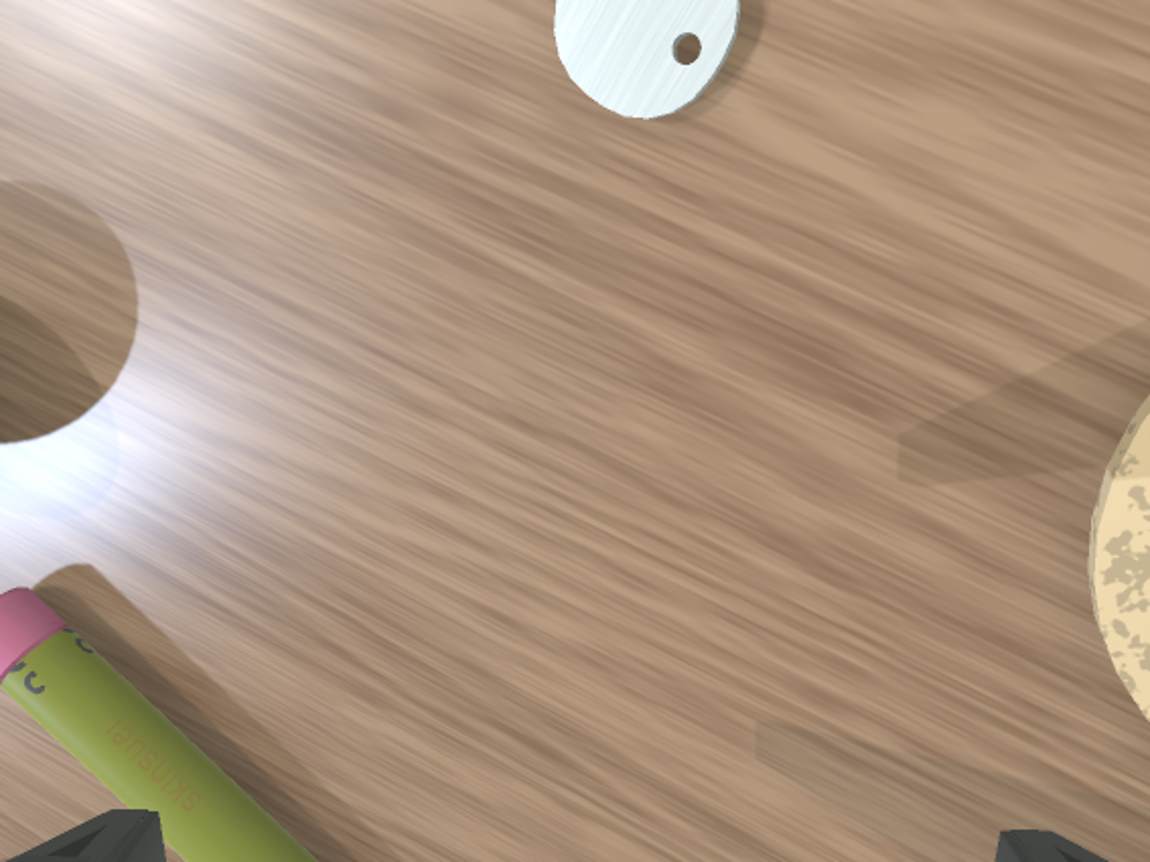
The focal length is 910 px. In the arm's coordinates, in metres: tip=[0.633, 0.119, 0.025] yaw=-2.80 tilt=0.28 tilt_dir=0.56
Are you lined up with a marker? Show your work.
Marker: at (173, 785)
Where the gripper would land: (664, 618)
Gap right in the image ≈ -0.099 m
Gap up in the image ≈ -0.050 m
Image right, in the arm's axes = (cos(yaw), sin(yaw)) = (cos(-2.80), sin(-2.80)) = (-0.942, -0.335)
Image up, in the arm's axes = (-sin(yaw), cos(yaw)) = (0.335, -0.942)
Move = gap right × image right + gap up × image up = -0.099 × (-0.942, -0.335) + (-0.050) × (0.335, -0.942) = (0.077, 0.080) m
New position = tip + move = (0.633, 0.119) + (0.077, 0.080) = (0.710, 0.199) m
Length of the move = √(0.077² + 0.080²) = 0.111 m
Lined up (within 0.02 m)? 0.111 ≥ 0.02, so no
